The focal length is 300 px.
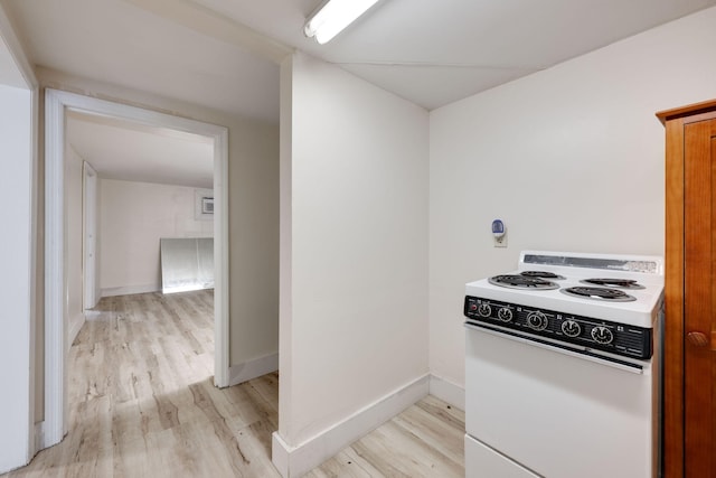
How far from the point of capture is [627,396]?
97cm

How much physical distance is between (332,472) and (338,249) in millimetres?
1205

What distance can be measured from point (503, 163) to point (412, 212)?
68cm

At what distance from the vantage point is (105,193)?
564 centimetres

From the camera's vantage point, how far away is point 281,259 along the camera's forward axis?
163 centimetres

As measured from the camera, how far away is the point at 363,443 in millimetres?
1809

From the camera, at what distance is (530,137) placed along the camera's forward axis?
71.9 inches

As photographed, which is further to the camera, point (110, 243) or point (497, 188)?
point (110, 243)

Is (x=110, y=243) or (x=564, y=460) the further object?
(x=110, y=243)

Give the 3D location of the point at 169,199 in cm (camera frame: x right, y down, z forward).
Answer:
(-405, -84, 636)

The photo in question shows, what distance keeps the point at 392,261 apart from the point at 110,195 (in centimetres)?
624

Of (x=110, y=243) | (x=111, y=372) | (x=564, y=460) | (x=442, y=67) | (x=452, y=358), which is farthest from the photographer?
(x=110, y=243)

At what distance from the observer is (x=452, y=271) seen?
2.22m

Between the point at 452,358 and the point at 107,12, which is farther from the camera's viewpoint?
the point at 452,358

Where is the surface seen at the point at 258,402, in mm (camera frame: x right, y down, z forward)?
(-757, 1249, 2264)

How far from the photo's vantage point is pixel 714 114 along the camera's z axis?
1004 millimetres

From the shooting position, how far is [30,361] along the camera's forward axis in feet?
5.30

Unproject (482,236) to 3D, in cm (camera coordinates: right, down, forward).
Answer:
(87, -2, 206)

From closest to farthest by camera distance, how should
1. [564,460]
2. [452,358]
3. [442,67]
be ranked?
1. [564,460]
2. [442,67]
3. [452,358]

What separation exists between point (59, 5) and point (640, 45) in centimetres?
267

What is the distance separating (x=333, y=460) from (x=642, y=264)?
6.19 feet

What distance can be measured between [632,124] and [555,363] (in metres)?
1.25

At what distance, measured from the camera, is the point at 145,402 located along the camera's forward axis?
2.24 meters
